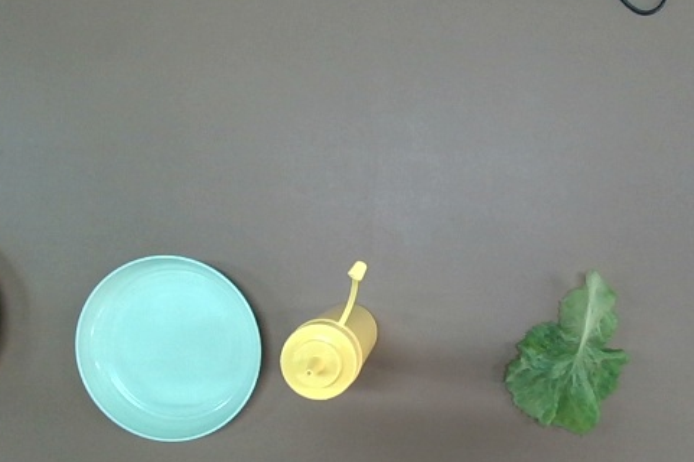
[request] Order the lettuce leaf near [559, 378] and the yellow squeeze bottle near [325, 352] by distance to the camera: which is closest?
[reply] The yellow squeeze bottle sits closer.
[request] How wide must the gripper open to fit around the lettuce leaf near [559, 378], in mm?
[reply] I'd estimate 106 mm.
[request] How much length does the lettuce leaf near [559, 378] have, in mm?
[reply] Probably 162 mm.
